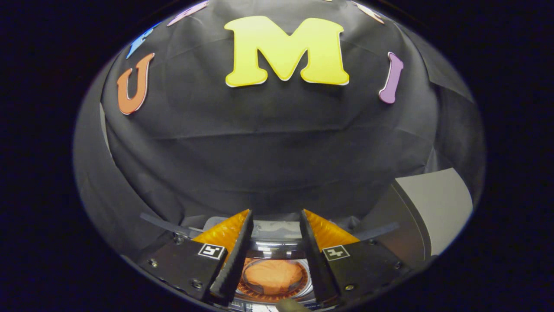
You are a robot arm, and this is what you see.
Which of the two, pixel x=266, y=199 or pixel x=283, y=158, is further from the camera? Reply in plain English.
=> Probably pixel x=266, y=199.
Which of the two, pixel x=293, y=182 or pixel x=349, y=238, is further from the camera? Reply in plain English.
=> Probably pixel x=293, y=182.
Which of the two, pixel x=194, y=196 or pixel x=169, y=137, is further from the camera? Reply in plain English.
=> Probably pixel x=194, y=196.
